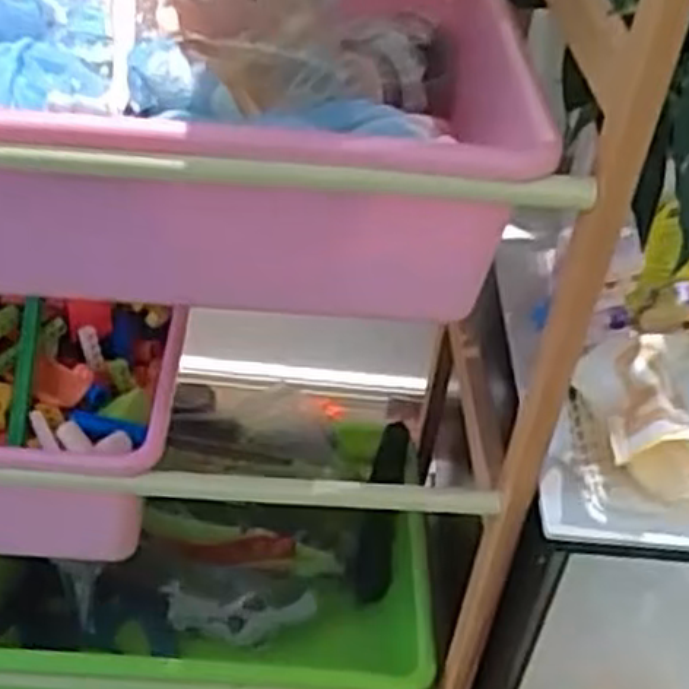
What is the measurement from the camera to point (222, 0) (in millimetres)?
615

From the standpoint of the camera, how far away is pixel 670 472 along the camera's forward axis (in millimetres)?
598

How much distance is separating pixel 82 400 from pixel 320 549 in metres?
0.299

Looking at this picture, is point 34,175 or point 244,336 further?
point 244,336

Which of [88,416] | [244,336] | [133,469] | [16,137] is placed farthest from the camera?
[244,336]

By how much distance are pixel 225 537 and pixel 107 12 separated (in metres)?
0.487

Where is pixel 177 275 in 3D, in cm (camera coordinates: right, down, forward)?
(-8.9, -3.6, 53.9)

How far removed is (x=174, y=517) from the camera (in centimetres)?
89.1

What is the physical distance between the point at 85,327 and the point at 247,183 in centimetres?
28.6

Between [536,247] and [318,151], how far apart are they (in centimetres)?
41.3

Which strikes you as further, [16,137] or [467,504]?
[467,504]

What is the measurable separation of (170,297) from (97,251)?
0.048 m

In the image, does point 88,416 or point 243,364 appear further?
point 243,364

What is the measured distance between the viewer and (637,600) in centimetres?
75.9

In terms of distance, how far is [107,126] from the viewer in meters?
0.479

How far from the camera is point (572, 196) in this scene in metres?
0.502

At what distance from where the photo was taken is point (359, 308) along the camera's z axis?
0.551m

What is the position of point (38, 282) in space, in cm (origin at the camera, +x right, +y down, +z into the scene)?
(-16.4, -3.3, 54.0)

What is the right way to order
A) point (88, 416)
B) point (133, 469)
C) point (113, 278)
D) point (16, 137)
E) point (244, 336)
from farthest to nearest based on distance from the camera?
point (244, 336) > point (88, 416) > point (133, 469) > point (113, 278) > point (16, 137)

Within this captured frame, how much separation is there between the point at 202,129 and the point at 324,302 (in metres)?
0.119

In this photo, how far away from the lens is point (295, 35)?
2.057 ft

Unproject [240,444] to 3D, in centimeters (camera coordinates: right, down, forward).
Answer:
(-9.3, 8.8, 88.9)

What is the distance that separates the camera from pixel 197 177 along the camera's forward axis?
492mm
